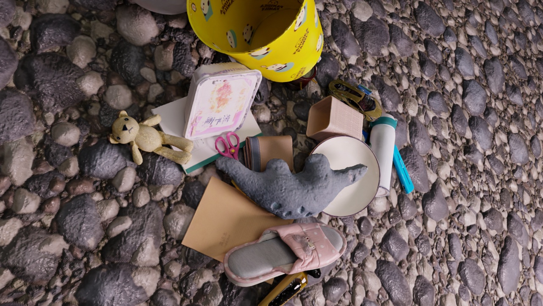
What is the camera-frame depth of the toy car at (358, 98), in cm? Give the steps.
Edge pixels: (331, 81), (381, 115)
True size across the view ≈ 15.8 cm
Size in the image = √((381 - 331)² + (115 - 81)²) = 60 px
Focal length ≈ 390 px
Depth = focal length × true size / size in the image = 390 × 15.8 / 60 = 102.7 cm
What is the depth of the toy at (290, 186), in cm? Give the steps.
Edge pixels: (218, 169), (365, 165)
True size across the view ≈ 31.3 cm
Size in the image = √((365 - 218)² + (169 - 165)²) = 147 px
Depth = focal length × true size / size in the image = 390 × 31.3 / 147 = 83.0 cm
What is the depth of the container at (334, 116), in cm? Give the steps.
Edge pixels: (307, 118), (363, 118)
True size across the view ≈ 13.7 cm
Size in the image = 363 - 307 = 56 px
Depth = focal length × true size / size in the image = 390 × 13.7 / 56 = 95.4 cm
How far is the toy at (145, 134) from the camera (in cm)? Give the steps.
Edge pixels: (109, 135), (193, 146)
True size across the view ≈ 16.0 cm
Size in the image = √((193 - 109)² + (146 - 135)²) = 85 px
Depth = focal length × true size / size in the image = 390 × 16.0 / 85 = 73.4 cm
